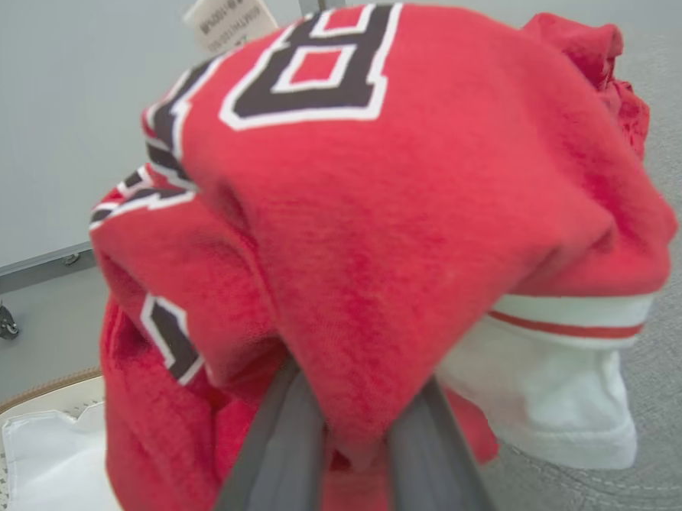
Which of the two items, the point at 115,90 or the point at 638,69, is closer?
the point at 638,69

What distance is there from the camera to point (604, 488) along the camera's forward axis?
0.552 ft

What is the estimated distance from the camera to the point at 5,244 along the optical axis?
75.3cm

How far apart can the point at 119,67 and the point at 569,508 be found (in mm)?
786

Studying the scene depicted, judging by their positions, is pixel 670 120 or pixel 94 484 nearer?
pixel 670 120

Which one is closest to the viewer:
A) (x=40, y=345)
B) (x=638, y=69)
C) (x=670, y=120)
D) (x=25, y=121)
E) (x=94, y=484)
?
(x=670, y=120)

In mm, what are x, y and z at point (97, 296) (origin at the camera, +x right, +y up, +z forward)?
(-514, -87, 786)

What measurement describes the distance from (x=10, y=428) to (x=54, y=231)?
45.0 centimetres

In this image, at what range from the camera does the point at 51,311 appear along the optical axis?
77.9cm

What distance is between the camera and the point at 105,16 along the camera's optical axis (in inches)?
22.42

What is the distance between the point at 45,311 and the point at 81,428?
42.2cm

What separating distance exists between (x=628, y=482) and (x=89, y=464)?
0.581 meters

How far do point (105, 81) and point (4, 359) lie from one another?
56.2 centimetres

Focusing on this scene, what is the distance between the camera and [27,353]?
705mm

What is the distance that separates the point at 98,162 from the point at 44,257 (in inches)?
10.52

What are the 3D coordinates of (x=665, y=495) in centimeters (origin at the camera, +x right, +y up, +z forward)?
(14.5, -10.8, 16.2)

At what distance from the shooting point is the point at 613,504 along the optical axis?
166mm

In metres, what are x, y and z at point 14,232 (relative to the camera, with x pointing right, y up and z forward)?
(-0.661, 0.047, 0.743)

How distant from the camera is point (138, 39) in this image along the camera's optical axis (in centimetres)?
60.1

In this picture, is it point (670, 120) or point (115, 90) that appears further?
point (115, 90)

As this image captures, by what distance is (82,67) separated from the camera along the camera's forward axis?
60.4 centimetres

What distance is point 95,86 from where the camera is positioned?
62.5 cm

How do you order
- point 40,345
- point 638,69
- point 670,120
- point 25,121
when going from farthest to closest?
point 40,345
point 25,121
point 638,69
point 670,120
